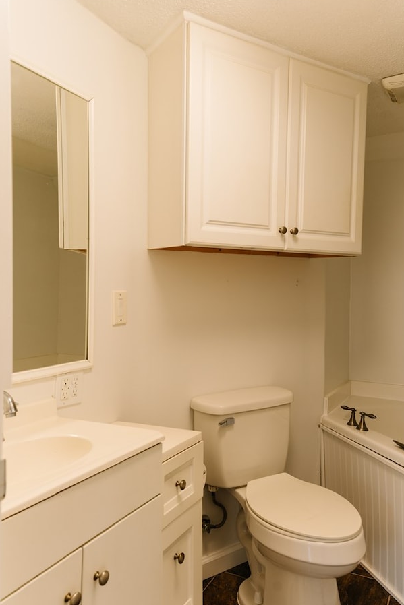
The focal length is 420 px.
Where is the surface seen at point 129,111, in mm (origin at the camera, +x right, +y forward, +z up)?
(-273, 1574, 718)

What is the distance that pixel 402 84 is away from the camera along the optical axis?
6.06 ft

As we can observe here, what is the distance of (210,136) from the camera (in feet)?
4.86

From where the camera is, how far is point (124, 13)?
1.42 metres

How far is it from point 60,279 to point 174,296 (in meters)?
0.54

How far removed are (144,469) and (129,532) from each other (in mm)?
146

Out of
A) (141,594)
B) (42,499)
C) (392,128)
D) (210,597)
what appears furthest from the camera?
(392,128)

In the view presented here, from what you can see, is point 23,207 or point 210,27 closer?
point 23,207

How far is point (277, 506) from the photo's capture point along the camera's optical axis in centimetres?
155

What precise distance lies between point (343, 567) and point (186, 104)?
5.32 feet

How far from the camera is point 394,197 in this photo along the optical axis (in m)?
2.51

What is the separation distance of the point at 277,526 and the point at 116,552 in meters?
0.66

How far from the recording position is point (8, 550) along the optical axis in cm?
73

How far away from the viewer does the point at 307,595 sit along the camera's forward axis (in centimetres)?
146

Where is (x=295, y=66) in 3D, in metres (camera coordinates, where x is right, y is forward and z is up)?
(0.37, 1.66, 0.94)

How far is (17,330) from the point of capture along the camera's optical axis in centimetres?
122

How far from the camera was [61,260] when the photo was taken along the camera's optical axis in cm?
135

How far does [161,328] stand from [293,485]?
0.85 meters

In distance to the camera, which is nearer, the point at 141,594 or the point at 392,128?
the point at 141,594

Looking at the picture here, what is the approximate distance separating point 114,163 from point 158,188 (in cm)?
18

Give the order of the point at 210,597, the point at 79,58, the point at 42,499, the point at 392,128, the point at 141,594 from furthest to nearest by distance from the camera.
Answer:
the point at 392,128
the point at 210,597
the point at 79,58
the point at 141,594
the point at 42,499

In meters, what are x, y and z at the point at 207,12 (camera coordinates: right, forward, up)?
(0.02, 1.42, 0.98)

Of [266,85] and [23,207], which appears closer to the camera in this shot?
[23,207]
